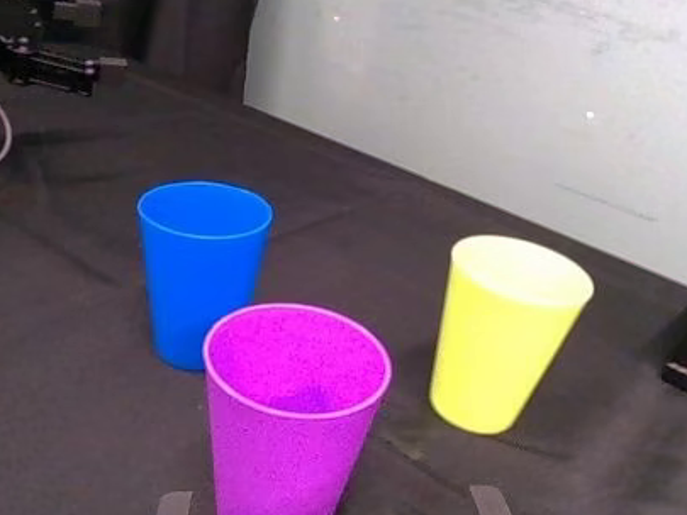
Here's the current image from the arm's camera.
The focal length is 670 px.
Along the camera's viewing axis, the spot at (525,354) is 300 millimeters out.
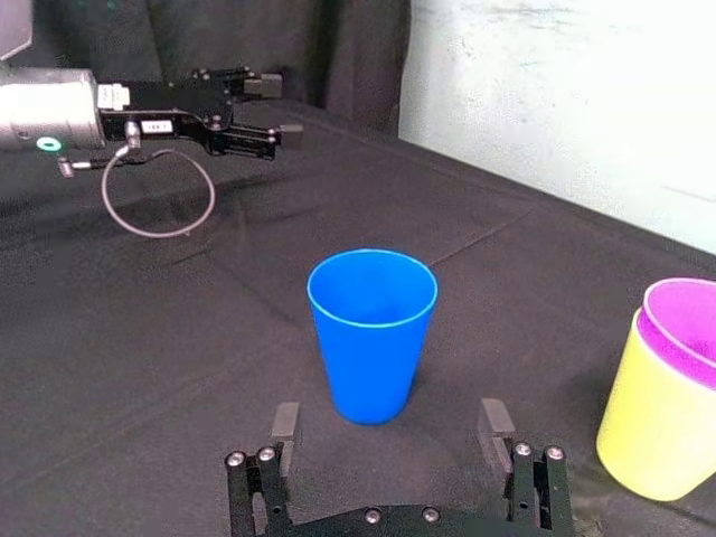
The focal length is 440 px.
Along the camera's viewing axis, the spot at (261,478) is 146 millimeters out.
